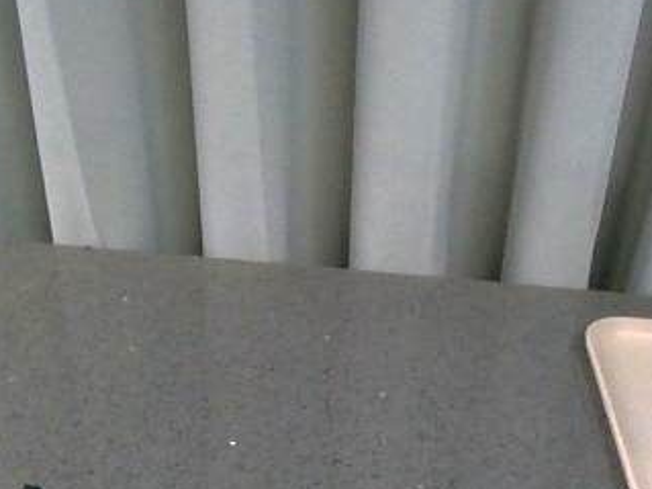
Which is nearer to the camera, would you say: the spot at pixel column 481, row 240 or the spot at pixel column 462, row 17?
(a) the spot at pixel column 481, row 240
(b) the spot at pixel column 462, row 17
(b) the spot at pixel column 462, row 17
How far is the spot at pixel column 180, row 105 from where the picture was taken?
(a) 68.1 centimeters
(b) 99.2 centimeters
(a) 68.1 centimeters
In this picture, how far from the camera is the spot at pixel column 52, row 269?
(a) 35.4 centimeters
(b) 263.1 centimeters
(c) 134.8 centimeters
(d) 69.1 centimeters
(d) 69.1 centimeters
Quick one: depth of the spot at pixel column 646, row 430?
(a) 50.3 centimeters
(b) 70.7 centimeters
(a) 50.3 centimeters
